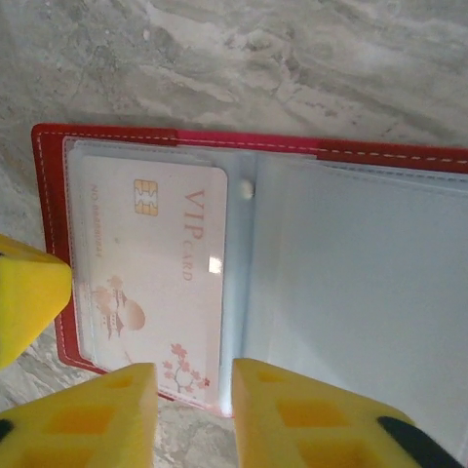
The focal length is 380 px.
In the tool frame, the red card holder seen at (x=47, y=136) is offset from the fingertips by 0.05 metres left, 0.04 metres up and 0.07 metres forward.
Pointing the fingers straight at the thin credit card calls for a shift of 0.01 metres left and 0.02 metres up.
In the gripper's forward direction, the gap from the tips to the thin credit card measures 0.05 metres.
